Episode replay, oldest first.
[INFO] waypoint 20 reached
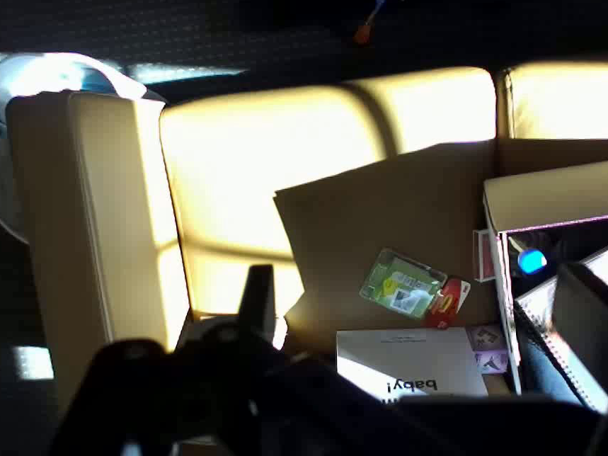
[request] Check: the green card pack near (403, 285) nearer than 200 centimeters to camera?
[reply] yep
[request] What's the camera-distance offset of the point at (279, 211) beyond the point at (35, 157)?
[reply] around 17.8 centimeters
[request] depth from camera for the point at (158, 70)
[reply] around 133.2 centimeters
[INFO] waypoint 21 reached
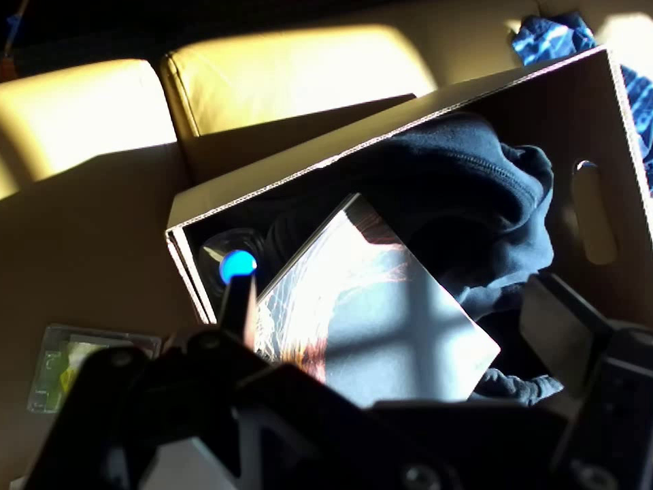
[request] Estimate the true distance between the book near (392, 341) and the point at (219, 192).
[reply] around 20.0 centimeters
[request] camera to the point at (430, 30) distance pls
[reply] around 68.7 centimeters
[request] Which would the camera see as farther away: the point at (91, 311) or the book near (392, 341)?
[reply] the point at (91, 311)
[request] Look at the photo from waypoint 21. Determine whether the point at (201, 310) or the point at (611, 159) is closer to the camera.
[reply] the point at (201, 310)
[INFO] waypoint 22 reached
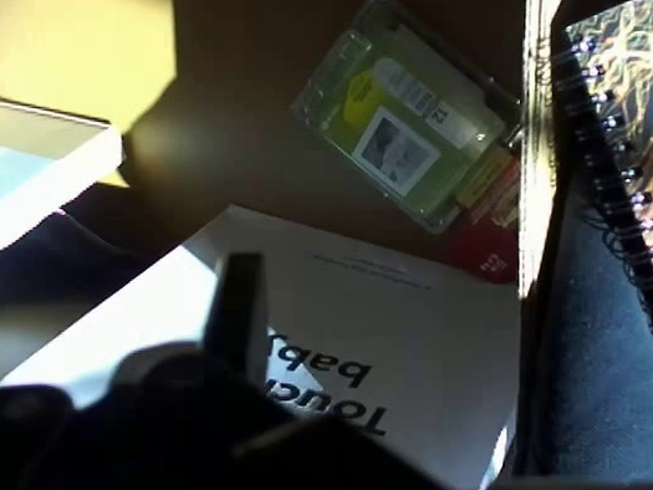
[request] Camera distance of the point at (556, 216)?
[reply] around 31.3 centimeters
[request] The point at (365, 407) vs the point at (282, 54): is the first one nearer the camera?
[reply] yep
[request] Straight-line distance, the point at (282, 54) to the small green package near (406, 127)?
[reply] around 10.5 centimeters
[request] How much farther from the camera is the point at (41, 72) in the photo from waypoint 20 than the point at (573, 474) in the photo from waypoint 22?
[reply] 83.5 centimeters
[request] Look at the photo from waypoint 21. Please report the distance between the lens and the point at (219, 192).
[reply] around 43.7 centimeters
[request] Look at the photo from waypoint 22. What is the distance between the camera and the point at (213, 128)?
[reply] around 64.4 centimeters
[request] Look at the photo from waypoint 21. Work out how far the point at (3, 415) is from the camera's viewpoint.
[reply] around 53.6 centimeters
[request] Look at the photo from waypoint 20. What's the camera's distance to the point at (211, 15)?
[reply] around 128.2 centimeters
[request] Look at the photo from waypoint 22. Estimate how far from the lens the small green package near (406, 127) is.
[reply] around 56.8 centimeters
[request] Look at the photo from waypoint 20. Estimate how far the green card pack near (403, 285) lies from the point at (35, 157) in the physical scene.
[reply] around 59.9 centimeters
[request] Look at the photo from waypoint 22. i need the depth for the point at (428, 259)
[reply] around 58.7 centimeters
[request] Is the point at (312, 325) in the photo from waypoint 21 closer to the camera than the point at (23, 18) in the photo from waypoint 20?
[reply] yep
